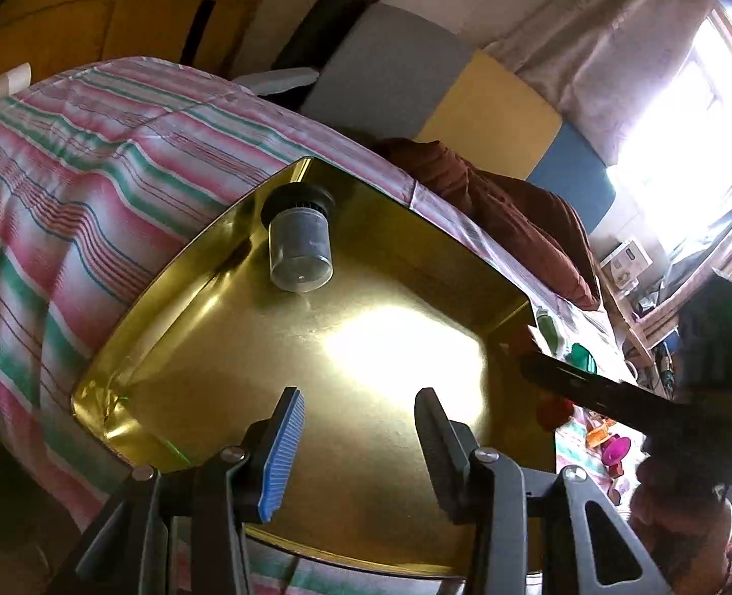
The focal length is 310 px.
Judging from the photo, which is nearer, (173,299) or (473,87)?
(173,299)

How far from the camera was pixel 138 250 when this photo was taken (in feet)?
0.602

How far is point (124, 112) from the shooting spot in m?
0.262

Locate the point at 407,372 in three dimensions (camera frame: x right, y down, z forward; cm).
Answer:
(3.2, 5.8, 23.4)

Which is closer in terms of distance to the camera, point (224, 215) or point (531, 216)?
point (224, 215)

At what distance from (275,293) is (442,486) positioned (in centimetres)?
17.9

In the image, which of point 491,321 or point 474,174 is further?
point 474,174

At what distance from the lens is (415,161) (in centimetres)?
48.4

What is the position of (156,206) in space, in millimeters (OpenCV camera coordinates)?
(-176, -79, 213)

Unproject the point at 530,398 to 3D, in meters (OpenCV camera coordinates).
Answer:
(0.144, 0.086, 0.234)

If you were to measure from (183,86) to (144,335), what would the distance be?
1.566ft

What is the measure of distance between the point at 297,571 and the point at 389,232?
0.286 m

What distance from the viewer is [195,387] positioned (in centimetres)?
15.2

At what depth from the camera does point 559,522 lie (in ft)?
0.159

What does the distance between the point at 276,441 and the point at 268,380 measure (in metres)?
0.101

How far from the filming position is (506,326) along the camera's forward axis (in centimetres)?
31.5

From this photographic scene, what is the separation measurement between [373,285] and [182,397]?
0.598 ft

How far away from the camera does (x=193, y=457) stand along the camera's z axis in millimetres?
129

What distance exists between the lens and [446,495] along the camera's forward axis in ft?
0.216

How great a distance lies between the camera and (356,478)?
166 millimetres

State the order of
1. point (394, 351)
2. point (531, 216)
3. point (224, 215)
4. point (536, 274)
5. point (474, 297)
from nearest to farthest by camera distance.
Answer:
1. point (224, 215)
2. point (394, 351)
3. point (474, 297)
4. point (536, 274)
5. point (531, 216)

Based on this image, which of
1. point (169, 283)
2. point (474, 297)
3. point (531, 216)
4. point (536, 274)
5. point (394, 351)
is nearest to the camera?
point (169, 283)

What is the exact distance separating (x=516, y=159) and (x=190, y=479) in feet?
3.602
